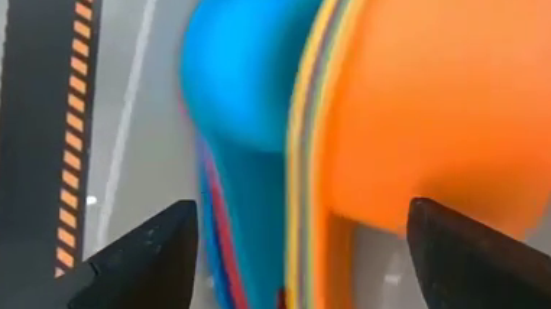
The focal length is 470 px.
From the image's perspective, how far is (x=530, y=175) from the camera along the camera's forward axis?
0.107 meters

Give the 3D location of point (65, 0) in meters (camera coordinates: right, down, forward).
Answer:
(-0.716, -0.526, 1.562)

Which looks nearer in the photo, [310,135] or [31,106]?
[310,135]

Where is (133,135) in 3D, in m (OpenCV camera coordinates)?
(-0.046, -0.006, 0.151)

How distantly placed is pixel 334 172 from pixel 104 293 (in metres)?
0.069

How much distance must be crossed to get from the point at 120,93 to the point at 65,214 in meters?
0.433

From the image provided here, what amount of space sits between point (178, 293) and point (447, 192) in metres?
0.065

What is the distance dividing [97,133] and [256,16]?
1.402 meters

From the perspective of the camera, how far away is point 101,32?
1462 millimetres

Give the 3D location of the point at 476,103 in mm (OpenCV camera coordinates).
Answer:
(44, -11, 103)

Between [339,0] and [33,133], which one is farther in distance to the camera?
[33,133]

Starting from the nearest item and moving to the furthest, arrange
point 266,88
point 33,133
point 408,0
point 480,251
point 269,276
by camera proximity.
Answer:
1. point 480,251
2. point 408,0
3. point 266,88
4. point 269,276
5. point 33,133

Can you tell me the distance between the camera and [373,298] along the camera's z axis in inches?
7.05

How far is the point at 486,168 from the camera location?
0.106 meters

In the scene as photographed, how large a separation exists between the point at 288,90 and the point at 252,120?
15 millimetres

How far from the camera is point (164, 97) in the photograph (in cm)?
15.7

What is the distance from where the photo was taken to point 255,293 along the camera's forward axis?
17.9 centimetres

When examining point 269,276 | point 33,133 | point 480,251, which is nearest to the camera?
point 480,251

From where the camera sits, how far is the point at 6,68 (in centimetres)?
169.6

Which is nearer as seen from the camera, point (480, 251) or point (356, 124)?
point (480, 251)

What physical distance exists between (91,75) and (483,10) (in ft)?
4.981

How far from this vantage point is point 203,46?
0.148 meters

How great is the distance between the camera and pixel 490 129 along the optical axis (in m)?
0.103
